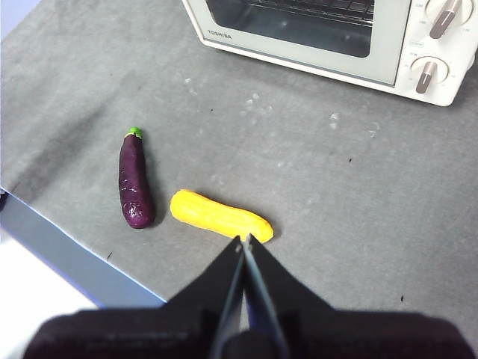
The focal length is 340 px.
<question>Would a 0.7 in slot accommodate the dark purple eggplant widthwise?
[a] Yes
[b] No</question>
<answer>b</answer>
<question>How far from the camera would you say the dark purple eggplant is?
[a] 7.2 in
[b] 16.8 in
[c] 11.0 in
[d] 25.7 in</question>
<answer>b</answer>
